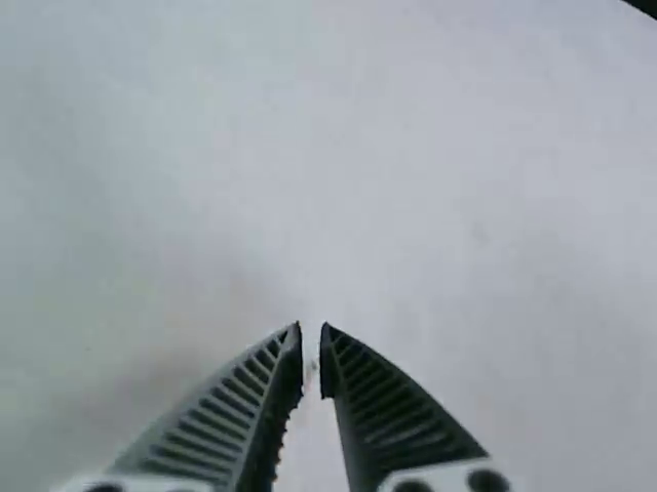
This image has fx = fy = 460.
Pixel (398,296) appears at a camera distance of 19.0 centimeters.
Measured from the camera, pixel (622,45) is 27.2 centimeters away.
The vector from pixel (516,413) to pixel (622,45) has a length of 22.7 centimeters.
